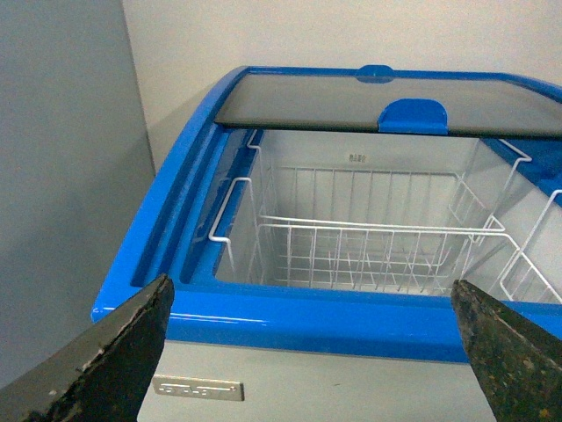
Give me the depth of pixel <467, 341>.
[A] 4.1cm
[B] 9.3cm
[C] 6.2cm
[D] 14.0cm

B

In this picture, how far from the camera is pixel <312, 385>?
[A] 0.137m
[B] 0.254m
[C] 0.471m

B

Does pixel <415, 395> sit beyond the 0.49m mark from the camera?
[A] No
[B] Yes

A

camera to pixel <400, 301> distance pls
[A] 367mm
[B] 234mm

B

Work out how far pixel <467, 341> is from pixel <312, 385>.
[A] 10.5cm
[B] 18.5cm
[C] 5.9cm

B

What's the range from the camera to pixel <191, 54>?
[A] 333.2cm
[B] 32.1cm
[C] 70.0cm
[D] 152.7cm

C

